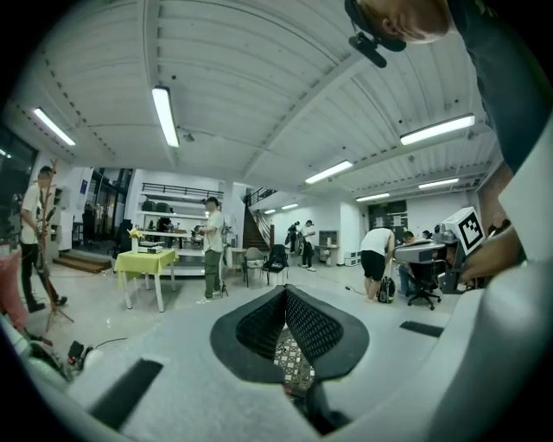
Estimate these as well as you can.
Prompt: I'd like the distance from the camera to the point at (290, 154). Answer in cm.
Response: About 273.9 centimeters from the camera.

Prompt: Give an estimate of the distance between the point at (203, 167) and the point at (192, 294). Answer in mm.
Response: It's about 3139 millimeters.

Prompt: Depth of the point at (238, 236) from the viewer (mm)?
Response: That's 5431 millimeters.

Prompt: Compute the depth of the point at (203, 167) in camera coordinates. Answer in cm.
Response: I'd say 318.5 centimeters.

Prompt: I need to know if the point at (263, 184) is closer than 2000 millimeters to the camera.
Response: No

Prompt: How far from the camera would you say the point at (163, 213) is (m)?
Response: Around 2.270 meters.

